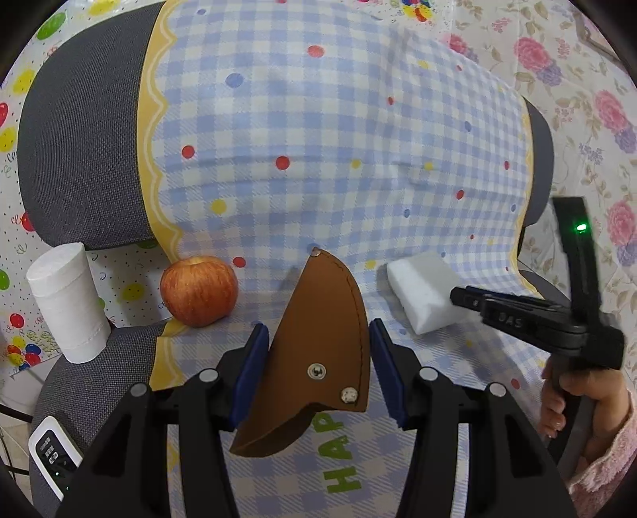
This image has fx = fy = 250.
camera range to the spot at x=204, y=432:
0.051 metres
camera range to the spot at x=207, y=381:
0.071 metres
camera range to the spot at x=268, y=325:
0.233 metres
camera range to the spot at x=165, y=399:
0.067 metres
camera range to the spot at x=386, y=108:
0.208 metres
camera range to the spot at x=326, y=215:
0.244 metres
